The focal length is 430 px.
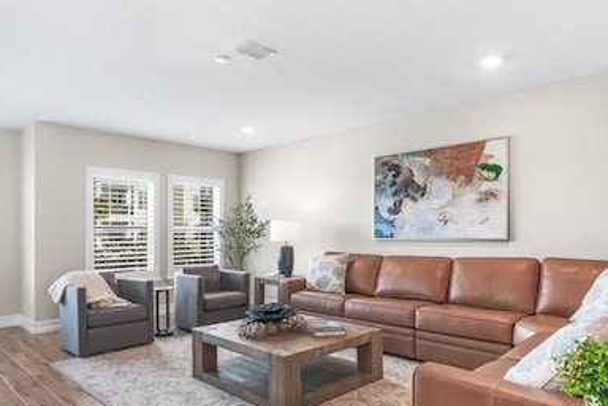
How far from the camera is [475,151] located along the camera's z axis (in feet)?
15.2

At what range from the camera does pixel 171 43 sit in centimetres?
305

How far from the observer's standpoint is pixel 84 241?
529cm

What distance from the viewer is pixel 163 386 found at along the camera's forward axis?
320cm

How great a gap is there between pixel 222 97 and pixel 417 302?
113 inches

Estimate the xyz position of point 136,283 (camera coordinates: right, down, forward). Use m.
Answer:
(-1.90, 0.91, 4.63)

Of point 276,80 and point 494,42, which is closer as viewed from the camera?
point 494,42

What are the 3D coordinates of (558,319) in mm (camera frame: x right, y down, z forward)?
(2082, 977, 3657)

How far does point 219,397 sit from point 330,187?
347cm

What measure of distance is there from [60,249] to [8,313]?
113 cm

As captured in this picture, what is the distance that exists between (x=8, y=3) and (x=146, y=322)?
124 inches

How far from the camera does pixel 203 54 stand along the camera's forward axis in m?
3.26

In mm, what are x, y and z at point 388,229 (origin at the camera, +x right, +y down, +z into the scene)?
(990, 331, 5213)

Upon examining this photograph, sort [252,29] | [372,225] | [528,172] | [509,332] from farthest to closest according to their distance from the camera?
[372,225], [528,172], [509,332], [252,29]

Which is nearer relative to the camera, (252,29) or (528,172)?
(252,29)

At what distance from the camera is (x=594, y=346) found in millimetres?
1228

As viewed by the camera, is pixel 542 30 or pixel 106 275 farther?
pixel 106 275

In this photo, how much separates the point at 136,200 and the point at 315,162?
8.51 feet

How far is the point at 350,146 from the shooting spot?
575 centimetres

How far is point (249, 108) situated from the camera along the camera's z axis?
4.70 meters

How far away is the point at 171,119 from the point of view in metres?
5.04

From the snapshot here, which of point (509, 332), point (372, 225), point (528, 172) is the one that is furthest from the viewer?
point (372, 225)

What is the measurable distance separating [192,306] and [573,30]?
14.3ft
